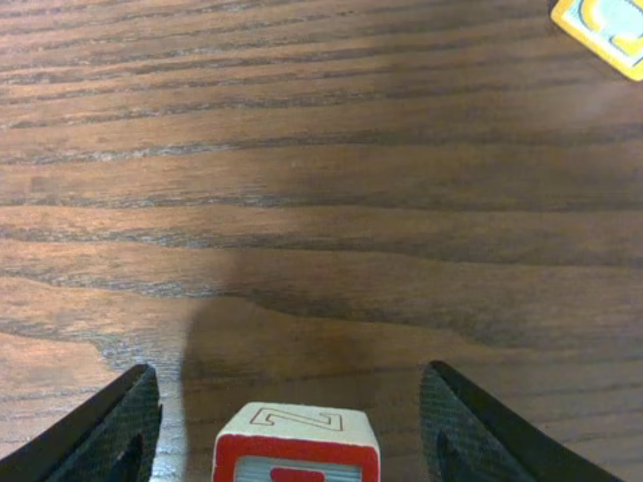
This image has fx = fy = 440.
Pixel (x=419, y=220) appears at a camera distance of 12 centimetres.
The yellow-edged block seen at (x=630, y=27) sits 11 centimetres from the camera.
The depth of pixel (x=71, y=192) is 12 centimetres.
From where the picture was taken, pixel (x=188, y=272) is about 11 centimetres away.
